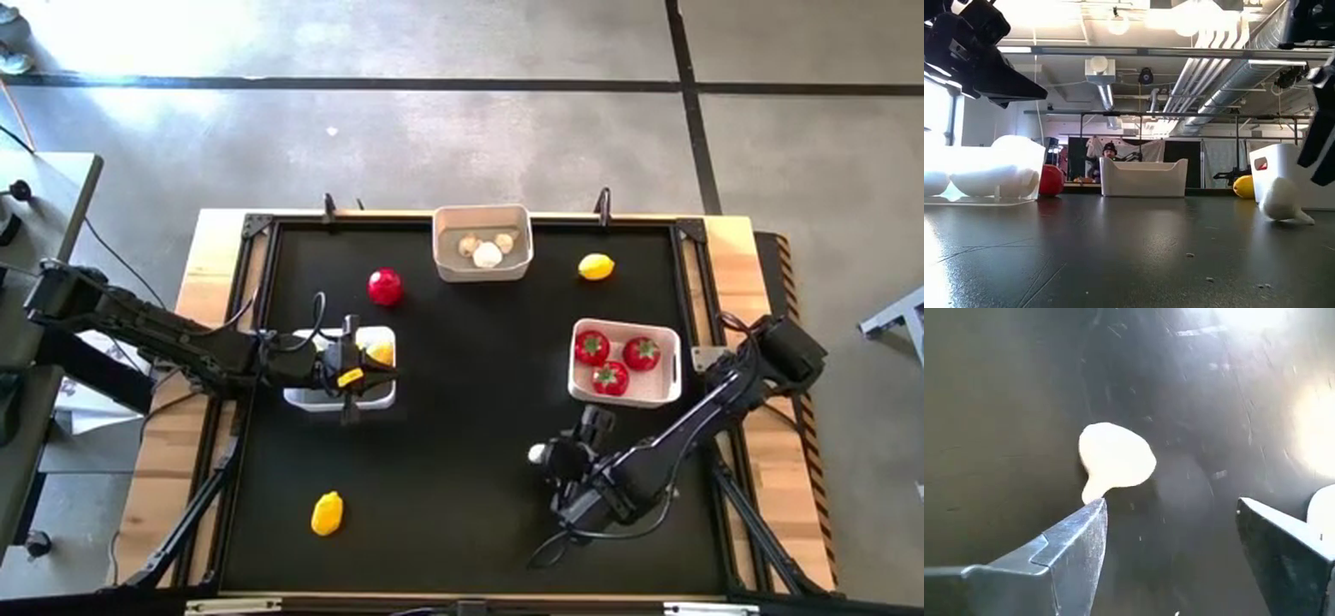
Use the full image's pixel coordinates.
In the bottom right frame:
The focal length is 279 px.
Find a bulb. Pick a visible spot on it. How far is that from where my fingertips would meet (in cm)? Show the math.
Where the fingertips would meet: at (1178, 510), depth ≈ 10.9 cm
Bulb: at (1116, 459), depth ≈ 14.4 cm
Ahead = object depth - fingertip depth = 14.4 - 10.9 = 3.5 cm
Right of the fingertips ≈ -2.9 cm
Down from the fingertips ≈ -2.0 cm
Total distance = √(ahead² + right² + down²) = √(3.5² + (-2.9)² + (-2.0)²) = 5.0 cm
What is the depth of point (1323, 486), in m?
0.193
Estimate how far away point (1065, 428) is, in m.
0.147
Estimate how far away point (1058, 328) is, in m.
0.155
